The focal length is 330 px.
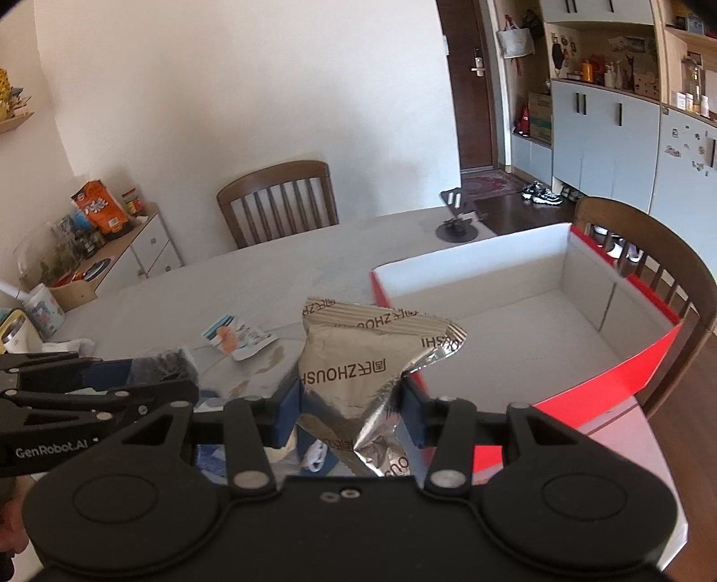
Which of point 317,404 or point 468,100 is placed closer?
point 317,404

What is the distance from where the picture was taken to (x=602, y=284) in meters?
0.321

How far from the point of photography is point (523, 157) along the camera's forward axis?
2.471 m

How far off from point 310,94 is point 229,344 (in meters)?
1.026

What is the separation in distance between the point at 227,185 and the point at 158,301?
0.697m

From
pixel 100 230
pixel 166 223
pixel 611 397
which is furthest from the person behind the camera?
pixel 166 223

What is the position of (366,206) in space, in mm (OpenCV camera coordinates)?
(63, -422, 1362)

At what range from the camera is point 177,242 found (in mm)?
1315

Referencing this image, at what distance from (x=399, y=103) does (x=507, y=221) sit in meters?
1.343

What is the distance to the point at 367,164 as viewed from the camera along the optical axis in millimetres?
1256

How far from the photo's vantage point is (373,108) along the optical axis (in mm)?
1117

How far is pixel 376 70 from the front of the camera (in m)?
1.021

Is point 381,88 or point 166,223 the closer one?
point 381,88

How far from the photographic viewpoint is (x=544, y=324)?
1.242 feet

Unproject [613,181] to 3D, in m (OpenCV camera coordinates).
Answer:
(1.661, -0.793, 1.519)

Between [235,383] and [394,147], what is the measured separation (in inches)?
44.98

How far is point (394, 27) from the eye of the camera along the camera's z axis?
0.913m
